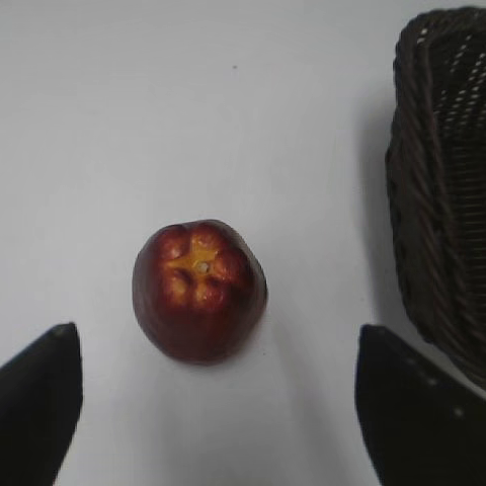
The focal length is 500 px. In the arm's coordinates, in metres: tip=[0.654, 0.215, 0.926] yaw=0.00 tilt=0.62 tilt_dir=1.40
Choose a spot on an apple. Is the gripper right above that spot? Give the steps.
Apple: at (198, 293)
Going straight down, the gripper lands at: (174, 352)
Gap right in the image ~ 0.006 m
Gap up in the image ~ 0.027 m
Image right, in the arm's axes = (cos(yaw), sin(yaw)) = (cos(0.00), sin(0.00)) = (1.000, 0.000)
Image up, in the arm's axes = (-sin(yaw), cos(yaw)) = (0.000, 1.000)
Move = gap right * image right + gap up * image up = 0.006 * (1.000, 0.000) + 0.027 * (0.000, 1.000) = (0.006, 0.027) m
Target = tip + move = (0.654, 0.215) + (0.006, 0.027) = (0.660, 0.242) m
Distance to move = sqrt(0.006**2 + 0.027**2) = 0.028 m
Lined up (within 0.02 m)? 0.028 >= 0.02, so no
